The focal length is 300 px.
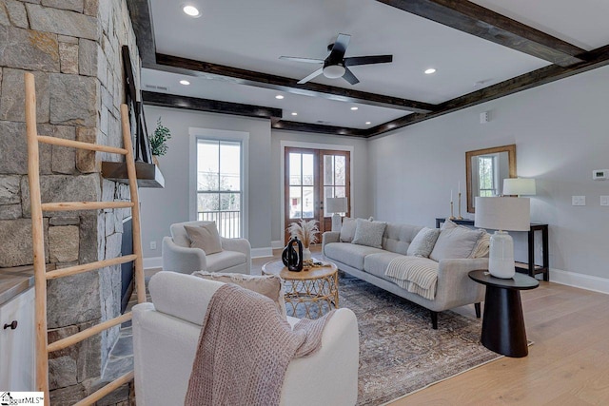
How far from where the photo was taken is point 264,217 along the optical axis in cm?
573

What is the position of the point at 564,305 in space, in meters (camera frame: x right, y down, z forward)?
(2.76, 1.09, 3.17)

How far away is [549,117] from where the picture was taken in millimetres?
4027

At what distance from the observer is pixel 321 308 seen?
3033 mm

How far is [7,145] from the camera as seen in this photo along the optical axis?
4.74 ft

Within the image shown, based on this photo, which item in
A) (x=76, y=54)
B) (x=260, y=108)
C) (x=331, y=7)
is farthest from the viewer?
(x=260, y=108)

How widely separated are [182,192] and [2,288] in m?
4.11

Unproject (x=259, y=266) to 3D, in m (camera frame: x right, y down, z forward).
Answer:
(-0.75, 1.06, 4.96)

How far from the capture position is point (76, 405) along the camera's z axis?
4.30 feet

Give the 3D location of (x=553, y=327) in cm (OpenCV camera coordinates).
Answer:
(221, 111, 266)

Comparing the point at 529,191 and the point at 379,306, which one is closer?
the point at 379,306

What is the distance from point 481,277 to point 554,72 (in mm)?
3253

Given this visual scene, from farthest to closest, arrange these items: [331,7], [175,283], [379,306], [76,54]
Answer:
1. [379,306]
2. [331,7]
3. [76,54]
4. [175,283]

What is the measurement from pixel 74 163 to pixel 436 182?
5.66 m

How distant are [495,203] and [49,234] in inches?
111

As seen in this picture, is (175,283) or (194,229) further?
(194,229)

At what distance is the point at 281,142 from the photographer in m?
6.64

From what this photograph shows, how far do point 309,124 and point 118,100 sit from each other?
5.01m

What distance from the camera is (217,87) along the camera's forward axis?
463cm

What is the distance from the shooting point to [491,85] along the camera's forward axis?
457cm

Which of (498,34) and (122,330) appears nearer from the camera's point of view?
(122,330)

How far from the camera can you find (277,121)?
614cm

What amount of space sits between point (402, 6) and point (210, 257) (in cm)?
311
